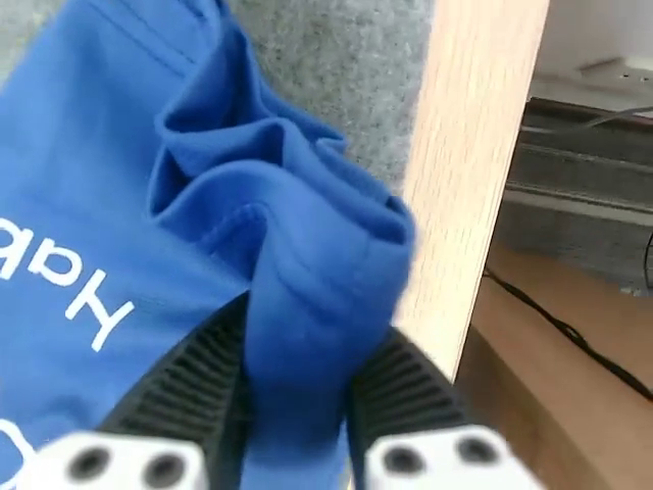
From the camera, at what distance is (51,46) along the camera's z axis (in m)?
0.12

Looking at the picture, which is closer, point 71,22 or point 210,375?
point 210,375

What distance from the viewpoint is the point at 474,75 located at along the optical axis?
136mm

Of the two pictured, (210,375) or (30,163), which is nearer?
(210,375)

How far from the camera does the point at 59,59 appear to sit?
0.12 m

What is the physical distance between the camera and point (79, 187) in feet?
0.44

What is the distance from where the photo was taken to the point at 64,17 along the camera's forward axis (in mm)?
122

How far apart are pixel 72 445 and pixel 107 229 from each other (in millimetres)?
74

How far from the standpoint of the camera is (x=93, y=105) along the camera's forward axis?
0.13m

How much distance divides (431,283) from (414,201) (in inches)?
1.11

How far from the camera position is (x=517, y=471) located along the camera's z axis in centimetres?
7.3

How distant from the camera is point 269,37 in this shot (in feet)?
0.44

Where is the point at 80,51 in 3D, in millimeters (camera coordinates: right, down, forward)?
(-64, -50, 124)

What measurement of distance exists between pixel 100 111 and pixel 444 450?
120 millimetres

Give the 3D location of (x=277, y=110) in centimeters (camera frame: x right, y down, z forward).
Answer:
(-1.2, -3.6, 13.1)

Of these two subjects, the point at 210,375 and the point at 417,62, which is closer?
the point at 210,375

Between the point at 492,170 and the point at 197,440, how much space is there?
0.11 metres
